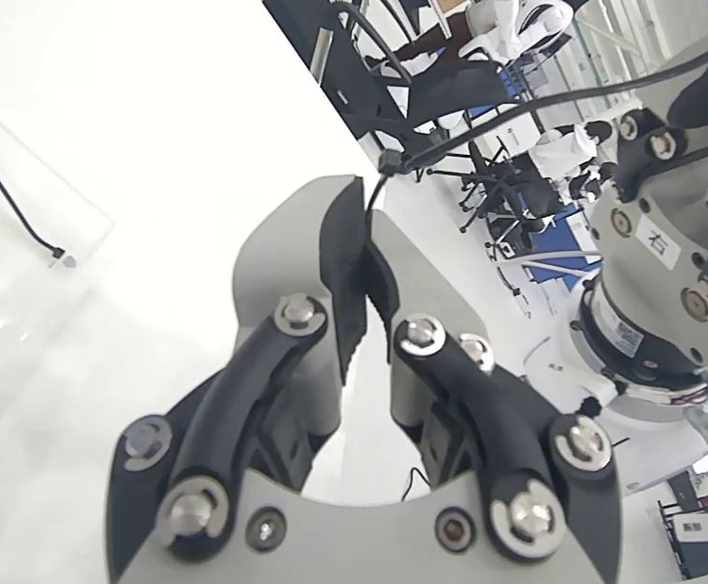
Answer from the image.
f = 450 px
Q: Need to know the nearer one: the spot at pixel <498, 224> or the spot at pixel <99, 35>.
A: spot at pixel <99, 35>
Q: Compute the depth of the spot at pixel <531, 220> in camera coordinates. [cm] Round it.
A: 422
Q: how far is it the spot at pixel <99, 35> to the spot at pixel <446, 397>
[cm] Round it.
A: 36
